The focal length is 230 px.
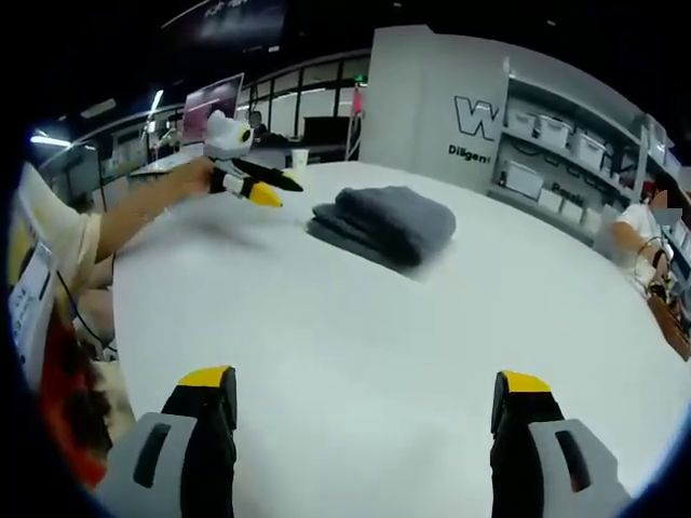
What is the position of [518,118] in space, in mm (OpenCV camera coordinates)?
(1465, -1363, 1331)

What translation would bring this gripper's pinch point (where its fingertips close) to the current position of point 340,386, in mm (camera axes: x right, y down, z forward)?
(-24, 36, 31)

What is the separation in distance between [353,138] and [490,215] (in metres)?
2.459

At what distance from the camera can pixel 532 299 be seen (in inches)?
10.89

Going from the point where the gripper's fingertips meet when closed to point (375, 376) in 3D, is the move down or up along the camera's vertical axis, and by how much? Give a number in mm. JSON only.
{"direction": "down", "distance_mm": 32}

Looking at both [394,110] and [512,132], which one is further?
[394,110]

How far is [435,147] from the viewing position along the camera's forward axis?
2312 mm

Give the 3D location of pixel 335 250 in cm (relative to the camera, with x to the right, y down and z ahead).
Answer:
(-3.2, -2.6, 33.4)

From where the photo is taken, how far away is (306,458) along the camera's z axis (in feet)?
0.352

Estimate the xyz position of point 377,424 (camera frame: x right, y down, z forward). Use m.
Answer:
(0.014, 0.110, 0.134)

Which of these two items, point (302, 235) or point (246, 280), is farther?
point (302, 235)

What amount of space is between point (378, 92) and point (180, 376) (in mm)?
3115

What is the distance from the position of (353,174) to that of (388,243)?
0.670 meters

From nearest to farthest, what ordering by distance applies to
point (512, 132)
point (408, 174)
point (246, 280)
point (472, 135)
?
point (246, 280)
point (408, 174)
point (512, 132)
point (472, 135)

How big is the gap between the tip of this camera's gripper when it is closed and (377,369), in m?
0.056

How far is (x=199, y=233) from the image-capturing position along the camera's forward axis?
345 mm

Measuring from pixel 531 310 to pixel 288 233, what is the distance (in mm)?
401

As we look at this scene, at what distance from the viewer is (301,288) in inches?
9.98

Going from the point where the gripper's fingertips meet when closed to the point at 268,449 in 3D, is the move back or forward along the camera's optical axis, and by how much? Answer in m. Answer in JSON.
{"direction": "back", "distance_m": 0.021}

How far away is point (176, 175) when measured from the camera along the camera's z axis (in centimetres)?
27.2

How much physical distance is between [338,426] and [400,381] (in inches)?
2.47

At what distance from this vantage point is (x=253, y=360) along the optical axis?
0.166 m

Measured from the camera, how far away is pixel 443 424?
133 millimetres

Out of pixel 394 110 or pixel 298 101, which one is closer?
pixel 394 110

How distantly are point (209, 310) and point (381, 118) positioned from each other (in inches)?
115.06

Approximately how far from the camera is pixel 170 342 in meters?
0.157

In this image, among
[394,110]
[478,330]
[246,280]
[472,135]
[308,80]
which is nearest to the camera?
[478,330]
